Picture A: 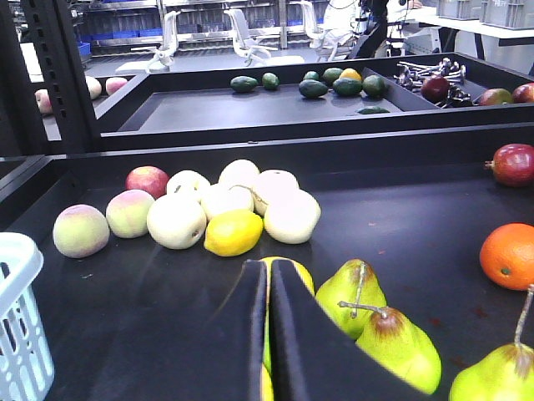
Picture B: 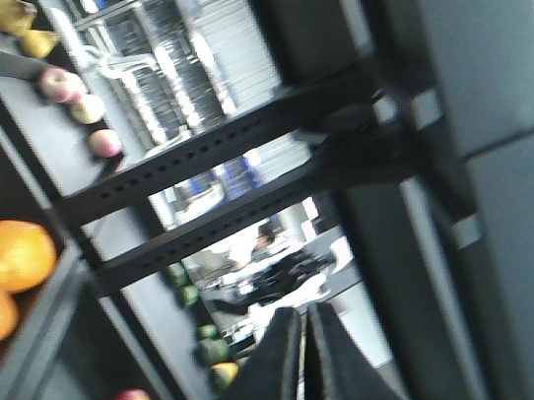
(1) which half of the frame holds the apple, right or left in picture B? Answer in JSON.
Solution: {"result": "left"}
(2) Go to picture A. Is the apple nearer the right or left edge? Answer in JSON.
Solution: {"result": "left"}
